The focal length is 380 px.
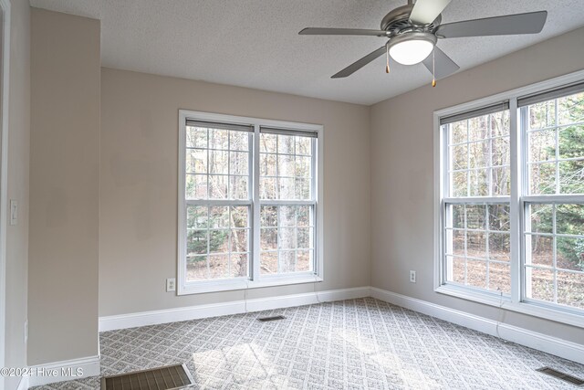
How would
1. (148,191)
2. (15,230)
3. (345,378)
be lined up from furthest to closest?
(148,191) → (345,378) → (15,230)

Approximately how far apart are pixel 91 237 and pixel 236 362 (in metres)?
1.43

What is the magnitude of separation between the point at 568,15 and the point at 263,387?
3.35 meters

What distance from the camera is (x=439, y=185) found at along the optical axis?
4.14 m

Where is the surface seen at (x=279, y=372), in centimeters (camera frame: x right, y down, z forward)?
(-9, 128, 277)

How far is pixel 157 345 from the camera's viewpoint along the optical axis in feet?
10.8

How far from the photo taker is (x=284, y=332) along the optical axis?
11.9ft

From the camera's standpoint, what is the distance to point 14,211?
2146mm

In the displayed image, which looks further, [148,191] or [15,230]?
[148,191]

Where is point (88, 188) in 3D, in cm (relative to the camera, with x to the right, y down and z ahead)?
(-147, -5, 279)

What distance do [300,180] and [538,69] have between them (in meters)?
2.69

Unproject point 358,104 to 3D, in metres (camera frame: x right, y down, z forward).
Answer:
(0.89, -1.21, 5.15)

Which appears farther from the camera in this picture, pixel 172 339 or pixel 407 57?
pixel 172 339

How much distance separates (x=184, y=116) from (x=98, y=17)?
1.39 meters

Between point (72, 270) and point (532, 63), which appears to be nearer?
point (72, 270)

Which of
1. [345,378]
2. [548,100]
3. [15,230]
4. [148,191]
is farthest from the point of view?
[148,191]

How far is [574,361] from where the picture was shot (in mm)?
2939

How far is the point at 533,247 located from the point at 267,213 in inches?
107

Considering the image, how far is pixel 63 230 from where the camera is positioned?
271 cm

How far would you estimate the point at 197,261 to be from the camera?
13.7 ft

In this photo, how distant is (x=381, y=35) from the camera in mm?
2311

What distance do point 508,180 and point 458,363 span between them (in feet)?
5.58

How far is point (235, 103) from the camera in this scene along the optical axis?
14.3 ft
